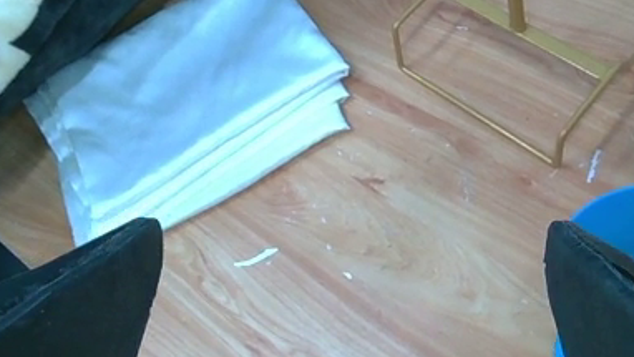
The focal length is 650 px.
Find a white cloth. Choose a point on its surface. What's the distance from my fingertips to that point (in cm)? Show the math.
Where the fingertips would meet: pixel (350, 237), depth ≈ 14.9 cm
White cloth: pixel (211, 93), depth ≈ 53.0 cm
Forward = object depth − fingertip depth = 53.0 − 14.9 = 38.1 cm
Right of the fingertips ≈ -13.1 cm
Down from the fingertips ≈ -6.7 cm
Total distance = √(forward² + right² + down²) = √(38.1² + (-13.1)² + (-6.7)²) = 40.8 cm
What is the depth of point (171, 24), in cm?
57.1
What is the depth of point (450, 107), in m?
0.49
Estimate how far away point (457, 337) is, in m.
0.42
